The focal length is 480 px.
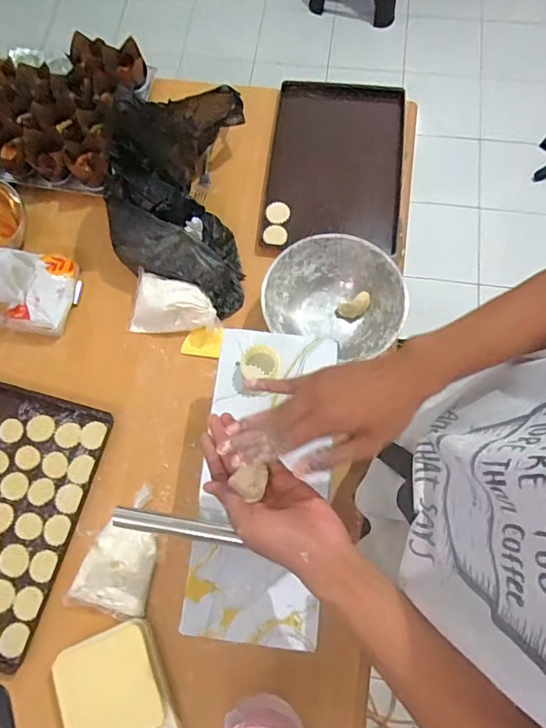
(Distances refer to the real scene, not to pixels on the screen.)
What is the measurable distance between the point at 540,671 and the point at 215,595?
38.2 cm

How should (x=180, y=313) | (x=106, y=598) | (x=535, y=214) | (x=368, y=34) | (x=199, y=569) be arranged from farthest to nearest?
1. (x=368, y=34)
2. (x=535, y=214)
3. (x=180, y=313)
4. (x=106, y=598)
5. (x=199, y=569)

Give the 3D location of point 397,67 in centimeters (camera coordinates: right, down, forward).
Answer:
(49.7, -118.4, 192.2)

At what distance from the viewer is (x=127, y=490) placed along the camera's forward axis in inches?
29.05

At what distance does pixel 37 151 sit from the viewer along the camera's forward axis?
2.739ft

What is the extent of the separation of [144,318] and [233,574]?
42.8 cm

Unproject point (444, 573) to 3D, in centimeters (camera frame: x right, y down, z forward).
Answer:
(13.5, 16.5, 38.0)

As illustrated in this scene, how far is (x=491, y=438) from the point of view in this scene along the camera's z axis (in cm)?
36.5

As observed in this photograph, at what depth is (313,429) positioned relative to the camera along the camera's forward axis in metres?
0.40

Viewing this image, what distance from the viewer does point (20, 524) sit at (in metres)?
0.72

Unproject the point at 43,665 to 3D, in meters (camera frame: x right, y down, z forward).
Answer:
(-0.314, 0.412, 0.658)

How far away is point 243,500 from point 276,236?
536 millimetres

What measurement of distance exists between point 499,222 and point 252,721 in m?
1.71

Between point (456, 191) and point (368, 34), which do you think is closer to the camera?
point (456, 191)

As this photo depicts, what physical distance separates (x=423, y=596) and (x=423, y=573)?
1.8 centimetres

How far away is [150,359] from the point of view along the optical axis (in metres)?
0.79

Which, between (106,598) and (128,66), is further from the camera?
(128,66)

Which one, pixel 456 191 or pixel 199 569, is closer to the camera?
pixel 199 569

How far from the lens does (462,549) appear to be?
0.37 m

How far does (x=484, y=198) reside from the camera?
5.569ft

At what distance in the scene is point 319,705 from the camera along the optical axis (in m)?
0.67

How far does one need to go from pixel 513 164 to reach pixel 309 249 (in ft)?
4.45

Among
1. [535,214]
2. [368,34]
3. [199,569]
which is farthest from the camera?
[368,34]
